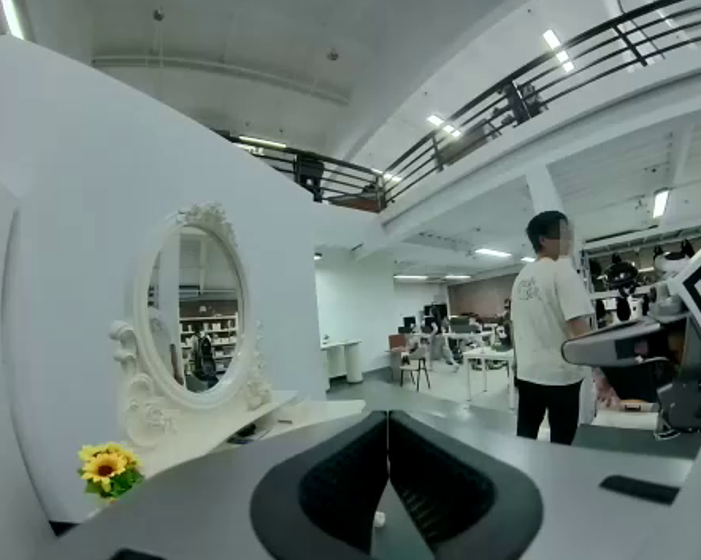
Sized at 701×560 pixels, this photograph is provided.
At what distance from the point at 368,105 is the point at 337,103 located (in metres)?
0.735

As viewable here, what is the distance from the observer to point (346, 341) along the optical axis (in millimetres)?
4412

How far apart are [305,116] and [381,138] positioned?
5.996 ft

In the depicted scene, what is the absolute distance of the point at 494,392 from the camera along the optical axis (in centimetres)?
317.0

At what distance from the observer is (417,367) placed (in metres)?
4.489

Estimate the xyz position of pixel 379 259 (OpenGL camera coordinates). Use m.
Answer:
(0.637, 0.461, -5.239)

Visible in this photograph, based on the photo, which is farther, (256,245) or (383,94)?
(383,94)

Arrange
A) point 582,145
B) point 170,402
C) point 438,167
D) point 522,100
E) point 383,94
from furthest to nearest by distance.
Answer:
1. point 383,94
2. point 438,167
3. point 522,100
4. point 582,145
5. point 170,402

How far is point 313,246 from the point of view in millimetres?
1585

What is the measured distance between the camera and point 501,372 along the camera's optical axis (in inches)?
161.45

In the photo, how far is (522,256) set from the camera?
14.626ft

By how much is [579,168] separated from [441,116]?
3.564m

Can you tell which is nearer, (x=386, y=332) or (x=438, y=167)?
(x=438, y=167)

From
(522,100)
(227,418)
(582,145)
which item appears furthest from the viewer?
(522,100)

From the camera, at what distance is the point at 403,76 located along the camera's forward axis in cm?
367.4

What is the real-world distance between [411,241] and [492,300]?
2.370 meters

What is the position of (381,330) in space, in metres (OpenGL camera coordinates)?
(0.635, -1.063, -4.898)

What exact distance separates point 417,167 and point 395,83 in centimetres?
201.9

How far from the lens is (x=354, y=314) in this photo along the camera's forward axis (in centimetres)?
466.0

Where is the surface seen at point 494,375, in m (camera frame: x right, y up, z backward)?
(2.817, -1.886, -3.997)

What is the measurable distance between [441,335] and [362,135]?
471.2 centimetres

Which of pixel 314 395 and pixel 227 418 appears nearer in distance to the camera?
pixel 227 418

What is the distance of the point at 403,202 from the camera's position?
11.516ft
